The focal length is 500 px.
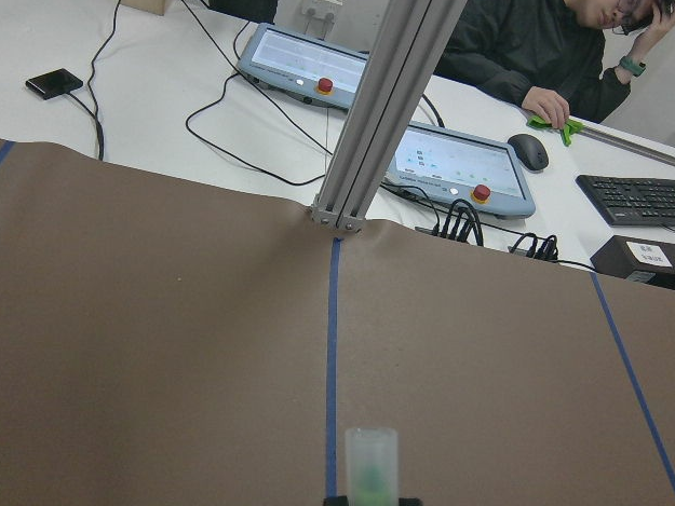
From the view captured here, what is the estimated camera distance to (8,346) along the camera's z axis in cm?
43.8

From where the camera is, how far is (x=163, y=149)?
0.81m

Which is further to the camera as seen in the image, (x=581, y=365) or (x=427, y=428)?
(x=581, y=365)

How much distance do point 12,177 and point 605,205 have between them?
3.468 feet

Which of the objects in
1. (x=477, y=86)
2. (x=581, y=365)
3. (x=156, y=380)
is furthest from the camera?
(x=477, y=86)

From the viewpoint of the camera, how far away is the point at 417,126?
3.359ft

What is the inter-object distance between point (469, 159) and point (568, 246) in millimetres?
254

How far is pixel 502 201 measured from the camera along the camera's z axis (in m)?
0.93

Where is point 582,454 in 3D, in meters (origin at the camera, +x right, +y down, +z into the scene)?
(0.264, 0.218, 0.537)

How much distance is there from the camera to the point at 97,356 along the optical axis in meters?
0.46

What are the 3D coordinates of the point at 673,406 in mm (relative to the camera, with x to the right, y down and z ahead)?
(419, 192, 620)

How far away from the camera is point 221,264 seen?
561 millimetres

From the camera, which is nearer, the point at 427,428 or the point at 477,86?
the point at 427,428

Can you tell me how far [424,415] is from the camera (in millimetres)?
512

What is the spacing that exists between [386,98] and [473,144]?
58.6cm

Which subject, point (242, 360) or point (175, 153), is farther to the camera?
point (175, 153)

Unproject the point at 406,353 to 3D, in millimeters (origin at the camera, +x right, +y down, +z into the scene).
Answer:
(77, 112, 555)

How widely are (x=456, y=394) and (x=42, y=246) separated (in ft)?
1.50

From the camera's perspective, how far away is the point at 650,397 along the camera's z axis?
0.62m

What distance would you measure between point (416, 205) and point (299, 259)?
0.37 meters

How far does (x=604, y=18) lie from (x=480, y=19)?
1.102ft

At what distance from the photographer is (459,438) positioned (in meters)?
0.51

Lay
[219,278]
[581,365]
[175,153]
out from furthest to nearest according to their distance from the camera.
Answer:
1. [175,153]
2. [581,365]
3. [219,278]
